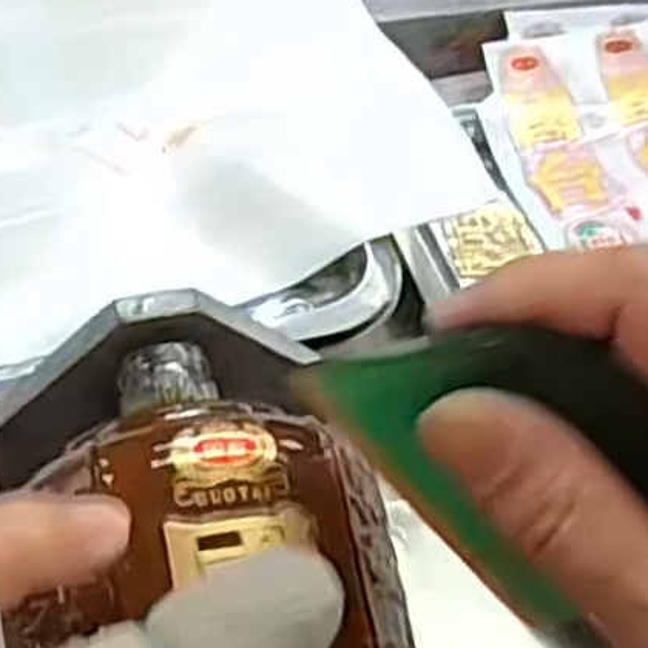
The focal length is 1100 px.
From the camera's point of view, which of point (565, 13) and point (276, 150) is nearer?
point (276, 150)

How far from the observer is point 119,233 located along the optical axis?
0.41 m

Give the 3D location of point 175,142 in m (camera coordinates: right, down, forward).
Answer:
(-0.059, -0.072, 0.432)

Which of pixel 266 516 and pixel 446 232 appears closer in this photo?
pixel 266 516

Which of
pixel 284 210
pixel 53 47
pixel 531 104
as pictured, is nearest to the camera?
pixel 284 210

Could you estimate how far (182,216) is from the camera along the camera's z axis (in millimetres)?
413

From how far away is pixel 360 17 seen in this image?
0.47 m

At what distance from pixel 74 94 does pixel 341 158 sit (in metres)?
0.12

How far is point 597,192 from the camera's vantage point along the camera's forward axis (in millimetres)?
504

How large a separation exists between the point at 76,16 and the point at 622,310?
0.33m

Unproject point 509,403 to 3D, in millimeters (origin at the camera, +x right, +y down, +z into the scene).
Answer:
(34, 14, 213)

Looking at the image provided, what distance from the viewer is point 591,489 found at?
207mm

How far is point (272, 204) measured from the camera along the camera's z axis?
1.348 feet

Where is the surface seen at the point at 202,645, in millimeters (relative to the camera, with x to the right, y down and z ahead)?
(-22, 56, 201)

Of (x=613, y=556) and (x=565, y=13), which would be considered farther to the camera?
(x=565, y=13)

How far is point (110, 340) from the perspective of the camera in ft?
0.94

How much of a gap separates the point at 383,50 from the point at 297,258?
11.5 centimetres

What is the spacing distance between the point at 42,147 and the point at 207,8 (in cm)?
9.9

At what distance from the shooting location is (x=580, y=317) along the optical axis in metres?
0.20

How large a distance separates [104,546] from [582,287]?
0.10 meters

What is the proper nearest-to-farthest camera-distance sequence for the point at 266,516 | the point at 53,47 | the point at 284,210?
the point at 266,516 → the point at 284,210 → the point at 53,47

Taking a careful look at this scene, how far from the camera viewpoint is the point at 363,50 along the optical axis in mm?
457

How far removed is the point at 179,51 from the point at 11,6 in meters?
0.08
